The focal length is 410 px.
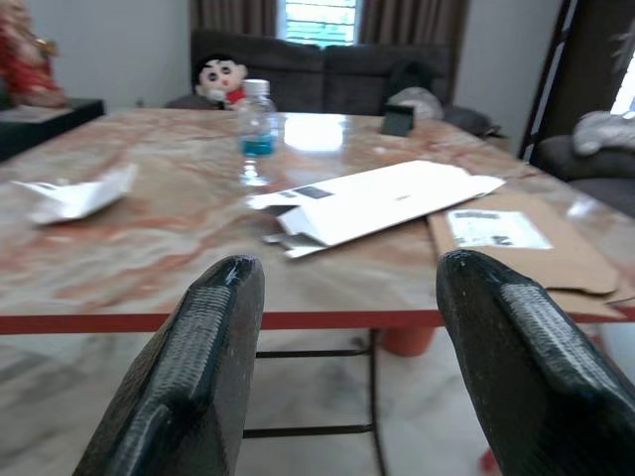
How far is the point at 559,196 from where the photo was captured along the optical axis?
0.602m

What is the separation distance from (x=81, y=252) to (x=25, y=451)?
843mm

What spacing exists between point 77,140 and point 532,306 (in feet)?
2.943

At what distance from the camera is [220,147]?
0.756 metres

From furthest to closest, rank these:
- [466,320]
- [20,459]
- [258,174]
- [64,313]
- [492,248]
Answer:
[20,459]
[258,174]
[492,248]
[64,313]
[466,320]

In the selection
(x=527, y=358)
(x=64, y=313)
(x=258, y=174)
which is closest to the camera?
(x=527, y=358)

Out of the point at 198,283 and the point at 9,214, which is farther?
the point at 9,214

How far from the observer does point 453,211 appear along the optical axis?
0.489m

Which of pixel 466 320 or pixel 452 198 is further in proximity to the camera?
pixel 452 198

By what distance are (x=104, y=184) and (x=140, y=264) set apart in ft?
0.582

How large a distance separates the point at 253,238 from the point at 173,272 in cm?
9.3

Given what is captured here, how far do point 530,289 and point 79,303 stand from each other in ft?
1.086

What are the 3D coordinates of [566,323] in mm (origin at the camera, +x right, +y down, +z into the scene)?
(39, 14, 64)

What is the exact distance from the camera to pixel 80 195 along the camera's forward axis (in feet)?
1.530

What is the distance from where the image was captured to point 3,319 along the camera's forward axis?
0.299 m

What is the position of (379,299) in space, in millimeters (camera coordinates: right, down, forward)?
(48, 55, 335)

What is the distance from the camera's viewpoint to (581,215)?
538 mm

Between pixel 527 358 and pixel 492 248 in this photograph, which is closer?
pixel 527 358

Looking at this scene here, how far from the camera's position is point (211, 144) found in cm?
78.1

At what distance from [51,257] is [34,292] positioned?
56 mm

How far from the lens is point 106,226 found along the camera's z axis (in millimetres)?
430

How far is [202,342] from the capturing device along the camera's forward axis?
0.061 metres

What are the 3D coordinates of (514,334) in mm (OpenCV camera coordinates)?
(31, 16, 64)
